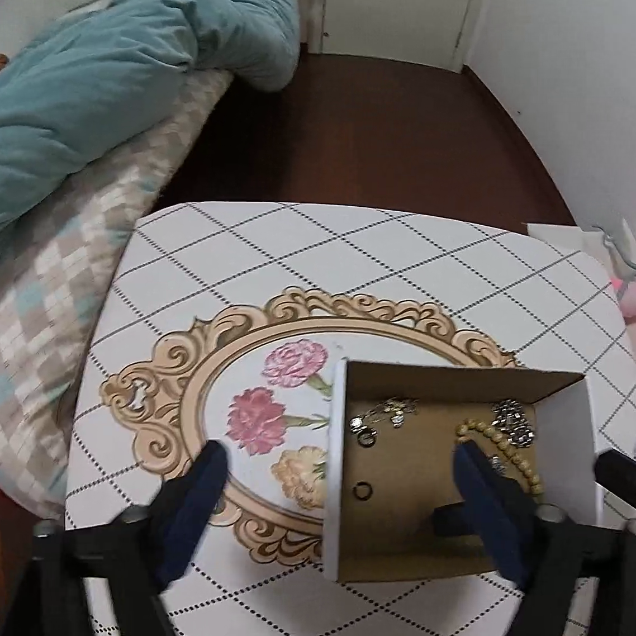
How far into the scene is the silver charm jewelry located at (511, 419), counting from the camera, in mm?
About 241mm.

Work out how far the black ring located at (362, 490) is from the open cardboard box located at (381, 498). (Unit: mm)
About 15mm.

